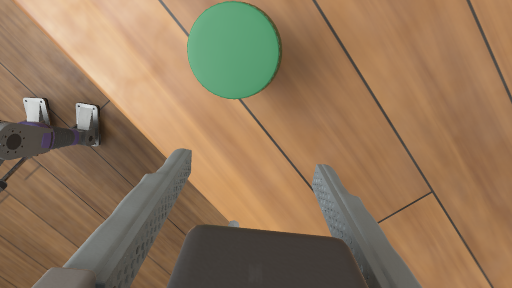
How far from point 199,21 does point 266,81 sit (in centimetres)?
5.0

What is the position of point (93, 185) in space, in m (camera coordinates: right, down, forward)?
(-0.738, 0.189, 1.156)

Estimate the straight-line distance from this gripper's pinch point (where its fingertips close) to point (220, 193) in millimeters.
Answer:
118

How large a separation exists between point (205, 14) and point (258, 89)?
0.051 m

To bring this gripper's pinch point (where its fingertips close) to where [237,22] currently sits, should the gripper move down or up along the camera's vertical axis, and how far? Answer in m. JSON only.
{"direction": "up", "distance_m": 0.084}

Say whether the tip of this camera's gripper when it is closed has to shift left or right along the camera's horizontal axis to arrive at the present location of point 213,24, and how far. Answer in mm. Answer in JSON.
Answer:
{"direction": "left", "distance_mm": 22}

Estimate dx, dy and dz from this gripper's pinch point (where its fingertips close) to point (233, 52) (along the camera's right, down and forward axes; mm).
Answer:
(-11, -69, -19)

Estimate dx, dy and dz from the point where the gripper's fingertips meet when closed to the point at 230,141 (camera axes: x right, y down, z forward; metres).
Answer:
(-0.024, -0.018, 0.085)

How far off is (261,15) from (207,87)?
0.051 metres

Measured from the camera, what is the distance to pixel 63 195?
117.4cm

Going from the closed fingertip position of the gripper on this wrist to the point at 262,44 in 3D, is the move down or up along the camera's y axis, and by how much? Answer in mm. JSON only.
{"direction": "up", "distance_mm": 73}

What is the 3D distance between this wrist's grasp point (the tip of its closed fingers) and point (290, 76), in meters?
0.105

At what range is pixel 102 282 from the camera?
0.230 ft

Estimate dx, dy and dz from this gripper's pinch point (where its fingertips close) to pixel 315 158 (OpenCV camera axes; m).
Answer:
(0.062, -0.001, 0.091)

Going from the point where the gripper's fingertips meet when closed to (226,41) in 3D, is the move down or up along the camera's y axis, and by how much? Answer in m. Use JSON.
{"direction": "up", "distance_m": 0.075}

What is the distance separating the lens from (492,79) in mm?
232

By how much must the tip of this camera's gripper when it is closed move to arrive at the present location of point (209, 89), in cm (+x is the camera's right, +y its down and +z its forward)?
(-2.7, -4.9, -1.2)

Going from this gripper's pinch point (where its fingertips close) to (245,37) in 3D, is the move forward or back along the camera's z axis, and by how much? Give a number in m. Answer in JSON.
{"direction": "back", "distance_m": 0.022}

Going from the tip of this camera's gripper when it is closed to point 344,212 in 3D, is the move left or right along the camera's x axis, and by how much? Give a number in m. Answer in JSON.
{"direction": "right", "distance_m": 0.042}

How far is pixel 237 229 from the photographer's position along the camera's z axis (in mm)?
48
